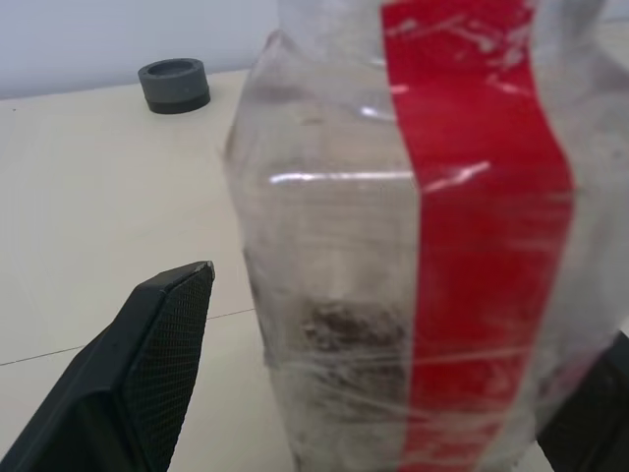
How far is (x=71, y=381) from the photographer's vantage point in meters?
0.058

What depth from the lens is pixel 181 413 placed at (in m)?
0.075

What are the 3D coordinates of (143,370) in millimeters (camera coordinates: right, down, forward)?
(-28, 22, 62)

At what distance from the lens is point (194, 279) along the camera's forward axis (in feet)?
0.284

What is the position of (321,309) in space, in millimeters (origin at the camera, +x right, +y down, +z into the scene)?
(2, 20, 107)

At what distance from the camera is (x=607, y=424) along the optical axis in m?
0.060

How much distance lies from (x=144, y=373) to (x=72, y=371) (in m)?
0.011

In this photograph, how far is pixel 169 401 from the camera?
0.070m

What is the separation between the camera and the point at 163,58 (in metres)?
0.472

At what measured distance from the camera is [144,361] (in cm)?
6.2

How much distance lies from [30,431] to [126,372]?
0.048ft

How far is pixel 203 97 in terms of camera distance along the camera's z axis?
40.5 cm

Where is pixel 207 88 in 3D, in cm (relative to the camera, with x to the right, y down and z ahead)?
(-11.7, -15.9, 41.4)

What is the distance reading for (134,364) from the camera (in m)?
0.060
